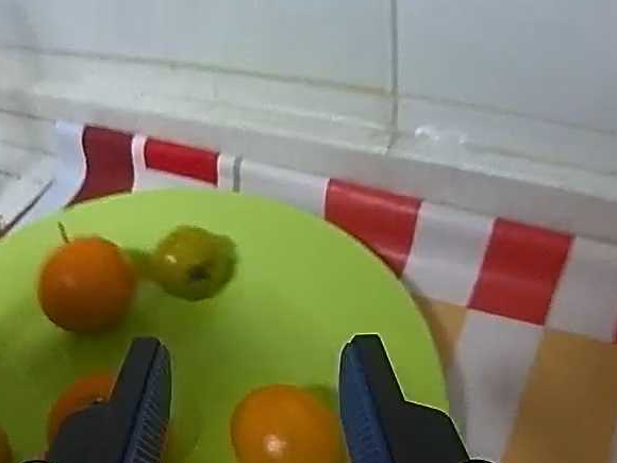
- If a robot mixed up left and right and fetched what it thought was the right one of the green fruit located at (188, 265) and the orange located at (288, 443) in this image, which would it bring, the green fruit located at (188, 265) or the orange located at (288, 443)?
- the green fruit
- If I exchange the positions of the orange located at (288, 443) and the green fruit located at (188, 265), which way does the orange located at (288, 443) travel in this photo, left or right?
- left
